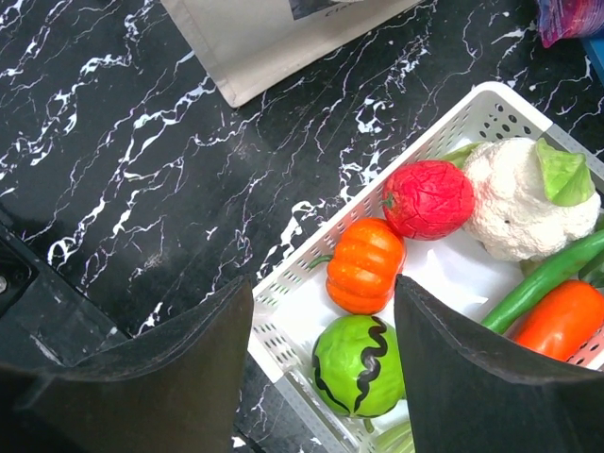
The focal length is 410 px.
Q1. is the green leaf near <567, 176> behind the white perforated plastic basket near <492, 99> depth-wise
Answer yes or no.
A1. no

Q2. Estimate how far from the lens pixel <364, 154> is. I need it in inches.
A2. about 17in

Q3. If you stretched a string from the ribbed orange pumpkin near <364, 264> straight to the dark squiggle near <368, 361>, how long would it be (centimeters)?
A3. about 7cm

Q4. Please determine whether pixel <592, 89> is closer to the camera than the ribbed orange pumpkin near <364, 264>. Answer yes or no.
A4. no

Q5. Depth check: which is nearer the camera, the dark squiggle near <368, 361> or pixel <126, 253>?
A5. the dark squiggle near <368, 361>

